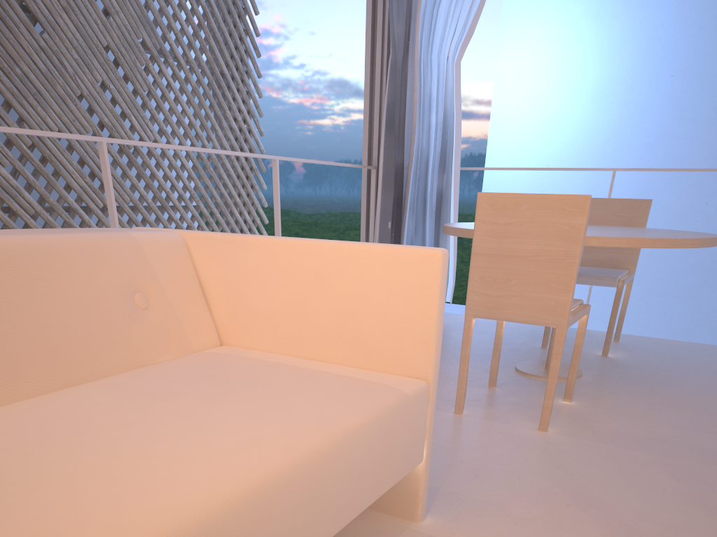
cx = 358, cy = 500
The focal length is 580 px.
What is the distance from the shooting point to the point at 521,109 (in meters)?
7.01

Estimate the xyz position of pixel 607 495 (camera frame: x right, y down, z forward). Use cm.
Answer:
(38, -1, 88)

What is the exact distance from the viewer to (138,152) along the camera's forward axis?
3128 mm

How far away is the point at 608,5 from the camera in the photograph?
6.24m

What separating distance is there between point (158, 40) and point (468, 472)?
3.46 metres

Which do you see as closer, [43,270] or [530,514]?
[43,270]

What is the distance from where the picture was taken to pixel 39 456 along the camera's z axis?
17.4 inches

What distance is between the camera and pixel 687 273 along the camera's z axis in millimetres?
6836

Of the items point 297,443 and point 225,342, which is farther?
point 225,342

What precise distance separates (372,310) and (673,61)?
781cm

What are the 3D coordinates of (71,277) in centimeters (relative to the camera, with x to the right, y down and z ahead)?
(-32, -25, 65)

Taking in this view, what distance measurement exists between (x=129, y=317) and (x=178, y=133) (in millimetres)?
3346

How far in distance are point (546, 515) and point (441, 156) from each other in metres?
1.57

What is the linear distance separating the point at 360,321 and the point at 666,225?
301 inches

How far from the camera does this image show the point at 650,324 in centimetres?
723

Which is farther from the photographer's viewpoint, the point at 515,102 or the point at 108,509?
the point at 515,102

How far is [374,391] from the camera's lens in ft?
2.09

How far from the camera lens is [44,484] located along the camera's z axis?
1.32 ft

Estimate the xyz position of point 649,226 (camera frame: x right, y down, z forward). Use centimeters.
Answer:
(345, -325, 684)

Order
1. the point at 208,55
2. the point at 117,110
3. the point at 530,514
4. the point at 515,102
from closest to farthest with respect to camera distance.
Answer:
the point at 530,514 → the point at 208,55 → the point at 117,110 → the point at 515,102

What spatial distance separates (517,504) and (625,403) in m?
0.62

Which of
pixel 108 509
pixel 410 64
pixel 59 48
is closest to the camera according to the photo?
pixel 108 509

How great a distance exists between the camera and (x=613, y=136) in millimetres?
6672
